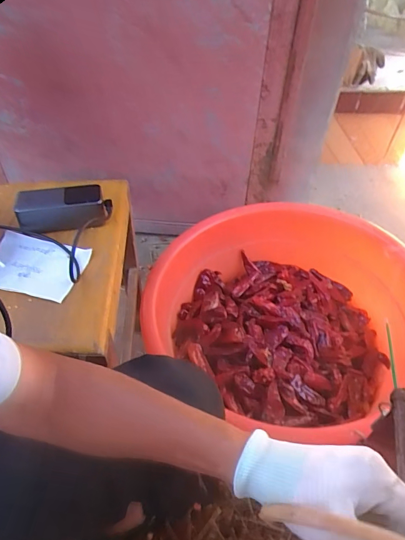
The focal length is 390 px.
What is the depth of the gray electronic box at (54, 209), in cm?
61.6
